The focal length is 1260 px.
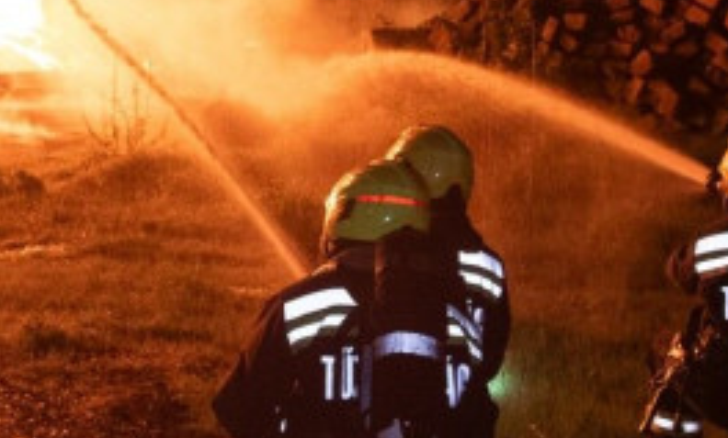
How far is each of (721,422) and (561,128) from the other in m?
7.70

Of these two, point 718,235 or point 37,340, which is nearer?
point 718,235

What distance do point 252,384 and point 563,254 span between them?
6.80m

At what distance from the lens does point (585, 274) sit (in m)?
9.76

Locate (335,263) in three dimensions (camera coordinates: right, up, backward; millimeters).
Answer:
(-88, -128, -3711)

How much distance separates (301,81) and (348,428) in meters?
13.4

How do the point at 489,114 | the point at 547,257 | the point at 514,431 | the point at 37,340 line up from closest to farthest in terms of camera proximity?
the point at 514,431 → the point at 37,340 → the point at 547,257 → the point at 489,114

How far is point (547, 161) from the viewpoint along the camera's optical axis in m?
12.2

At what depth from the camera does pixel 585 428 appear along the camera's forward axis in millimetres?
6490

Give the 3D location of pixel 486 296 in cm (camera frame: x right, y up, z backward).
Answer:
(43, -27, -460)

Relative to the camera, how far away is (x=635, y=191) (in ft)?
38.0

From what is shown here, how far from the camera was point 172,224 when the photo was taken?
11.6 metres

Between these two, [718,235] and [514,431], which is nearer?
[718,235]

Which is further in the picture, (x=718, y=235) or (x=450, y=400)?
(x=718, y=235)

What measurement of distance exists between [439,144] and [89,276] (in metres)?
5.10

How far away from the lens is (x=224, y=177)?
13230 millimetres

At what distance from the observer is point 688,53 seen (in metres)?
11.9

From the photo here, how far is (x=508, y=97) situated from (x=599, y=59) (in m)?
0.94

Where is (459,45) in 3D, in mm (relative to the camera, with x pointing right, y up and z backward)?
(984, 1830, -13385)

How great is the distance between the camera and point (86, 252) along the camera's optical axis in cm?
1066

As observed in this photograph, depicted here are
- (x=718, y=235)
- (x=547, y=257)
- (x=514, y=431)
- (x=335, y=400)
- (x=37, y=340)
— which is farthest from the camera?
(x=547, y=257)

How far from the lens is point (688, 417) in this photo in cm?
544

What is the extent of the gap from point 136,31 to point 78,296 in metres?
11.6
